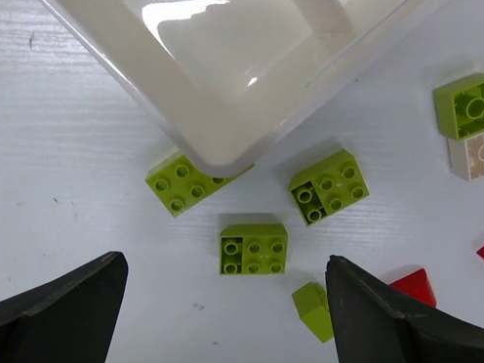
**Question:** Do we move right or left to line up with the wider green lego at (329, 186)? Answer in a sentence.
**Answer:** In this image, the wider green lego at (329, 186) sits on the gripper's right.

**Question:** Do we move right or left to line up with the small green lego at (467, 103)? Answer in a sentence.
**Answer:** In this image, the small green lego at (467, 103) sits on the gripper's right.

**Question:** Do we move right or left to line up with the green cube at (309, 299)? Answer in a sentence.
**Answer:** In this image, the green cube at (309, 299) sits on the gripper's right.

**Question:** please estimate depth for the small green lego at (467, 103)
Answer in a sentence.
**Answer:** Relative to the camera, the small green lego at (467, 103) sits at a depth of 235 millimetres.

**Question:** How far does the hand have to reach forward to get level with the green cube at (309, 299)? Answer in a sentence.
**Answer:** The along-axis distance from the fingertips to the green cube at (309, 299) works out to 56 millimetres.

